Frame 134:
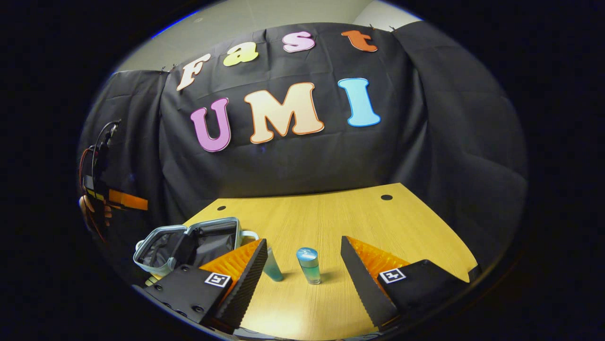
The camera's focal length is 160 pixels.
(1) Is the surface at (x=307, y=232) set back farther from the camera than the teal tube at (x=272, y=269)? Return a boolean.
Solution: True
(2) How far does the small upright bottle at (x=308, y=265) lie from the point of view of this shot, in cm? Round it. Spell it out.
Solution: Twenty-four centimetres.
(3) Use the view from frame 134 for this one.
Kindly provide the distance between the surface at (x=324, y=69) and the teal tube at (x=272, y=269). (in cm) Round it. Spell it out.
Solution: Ninety-nine centimetres.
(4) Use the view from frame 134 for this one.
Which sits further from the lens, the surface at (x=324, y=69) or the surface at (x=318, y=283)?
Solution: The surface at (x=324, y=69).
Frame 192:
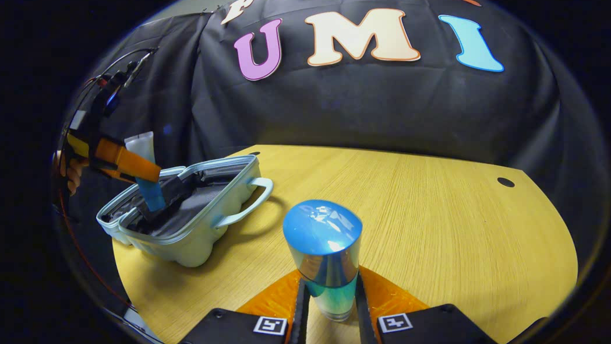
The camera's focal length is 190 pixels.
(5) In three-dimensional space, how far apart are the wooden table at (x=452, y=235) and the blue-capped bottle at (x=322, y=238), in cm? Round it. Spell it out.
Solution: Twenty-five centimetres.
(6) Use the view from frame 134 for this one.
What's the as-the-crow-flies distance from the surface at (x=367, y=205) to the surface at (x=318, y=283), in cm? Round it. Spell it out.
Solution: Forty-three centimetres.
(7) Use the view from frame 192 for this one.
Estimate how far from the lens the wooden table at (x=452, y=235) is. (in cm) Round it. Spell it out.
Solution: Nineteen centimetres.
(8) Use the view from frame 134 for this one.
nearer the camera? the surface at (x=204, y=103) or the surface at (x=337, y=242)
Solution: The surface at (x=337, y=242).
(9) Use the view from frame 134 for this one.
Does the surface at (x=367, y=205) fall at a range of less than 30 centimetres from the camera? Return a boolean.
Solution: False
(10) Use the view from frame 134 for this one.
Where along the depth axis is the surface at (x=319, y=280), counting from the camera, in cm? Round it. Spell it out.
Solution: Twenty-eight centimetres.
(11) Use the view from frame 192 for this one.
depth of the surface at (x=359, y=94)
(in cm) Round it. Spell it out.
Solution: Fifty-five centimetres.
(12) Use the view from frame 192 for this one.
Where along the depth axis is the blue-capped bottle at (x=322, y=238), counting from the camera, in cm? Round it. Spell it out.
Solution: Seven centimetres.
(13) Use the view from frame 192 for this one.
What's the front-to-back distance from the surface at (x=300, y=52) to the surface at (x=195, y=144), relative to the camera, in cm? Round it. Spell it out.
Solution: Forty-three centimetres.
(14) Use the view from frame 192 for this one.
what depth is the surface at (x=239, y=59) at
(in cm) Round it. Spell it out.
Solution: Seventy-one centimetres.
